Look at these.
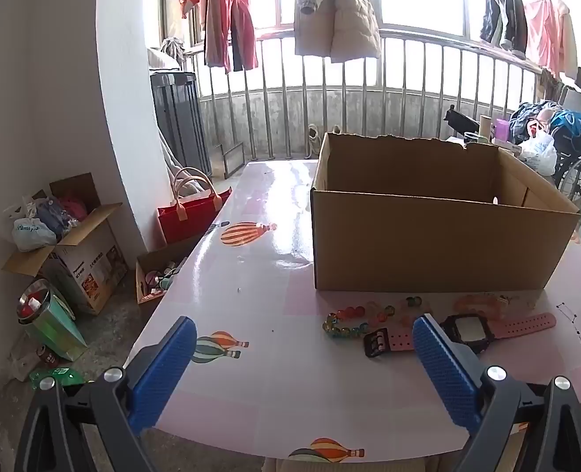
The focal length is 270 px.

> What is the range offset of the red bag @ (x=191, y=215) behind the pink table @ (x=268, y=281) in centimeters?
71.9
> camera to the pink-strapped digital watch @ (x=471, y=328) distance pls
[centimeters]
19.4
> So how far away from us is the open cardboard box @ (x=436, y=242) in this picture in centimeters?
21.6
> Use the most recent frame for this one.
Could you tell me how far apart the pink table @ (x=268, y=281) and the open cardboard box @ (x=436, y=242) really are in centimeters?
18.1
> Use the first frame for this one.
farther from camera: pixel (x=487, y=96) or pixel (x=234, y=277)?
pixel (x=487, y=96)
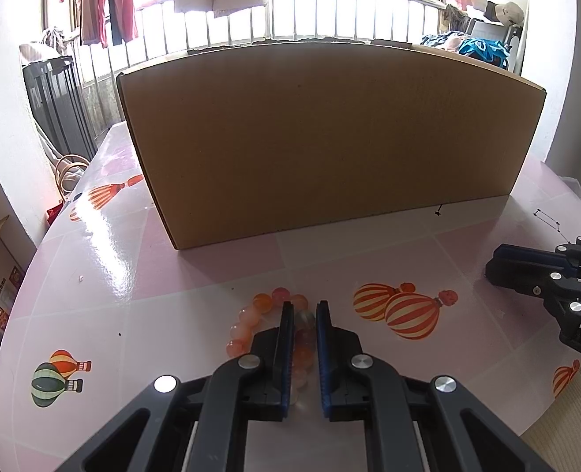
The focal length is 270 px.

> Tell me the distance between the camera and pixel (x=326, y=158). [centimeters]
13.9
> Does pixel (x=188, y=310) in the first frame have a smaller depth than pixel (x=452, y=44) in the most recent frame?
yep
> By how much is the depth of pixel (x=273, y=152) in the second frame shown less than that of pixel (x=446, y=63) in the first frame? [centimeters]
130.1
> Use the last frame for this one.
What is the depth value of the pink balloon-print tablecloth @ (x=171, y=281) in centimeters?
14.7
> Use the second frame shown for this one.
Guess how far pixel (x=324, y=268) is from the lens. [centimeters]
15.0
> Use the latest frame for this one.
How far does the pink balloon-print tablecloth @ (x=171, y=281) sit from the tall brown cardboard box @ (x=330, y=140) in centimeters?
11.9
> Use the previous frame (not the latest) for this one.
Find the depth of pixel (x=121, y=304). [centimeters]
91.0
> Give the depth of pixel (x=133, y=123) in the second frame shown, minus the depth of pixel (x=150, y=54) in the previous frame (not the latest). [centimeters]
-124.7
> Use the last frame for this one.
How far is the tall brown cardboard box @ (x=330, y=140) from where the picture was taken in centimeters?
13.2
